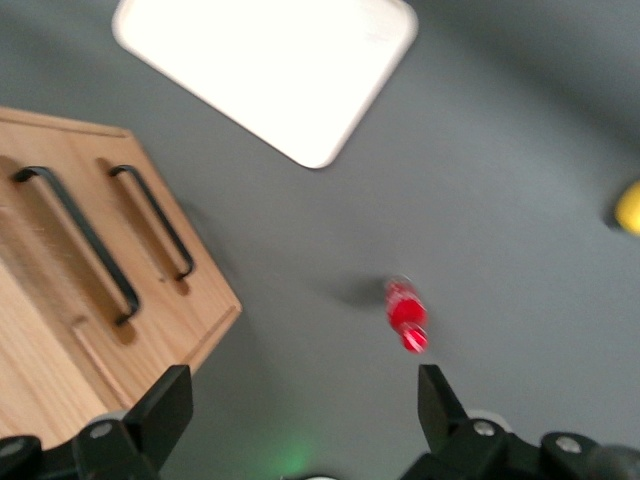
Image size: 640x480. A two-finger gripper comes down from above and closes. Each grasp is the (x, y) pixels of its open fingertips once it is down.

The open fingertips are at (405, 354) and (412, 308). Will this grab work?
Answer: Yes

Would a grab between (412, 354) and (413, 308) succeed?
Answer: Yes

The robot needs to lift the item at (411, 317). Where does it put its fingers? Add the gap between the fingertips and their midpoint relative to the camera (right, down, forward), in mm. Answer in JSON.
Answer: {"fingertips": [[382, 335], [439, 332]], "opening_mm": 69, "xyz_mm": [106, 116, 476]}

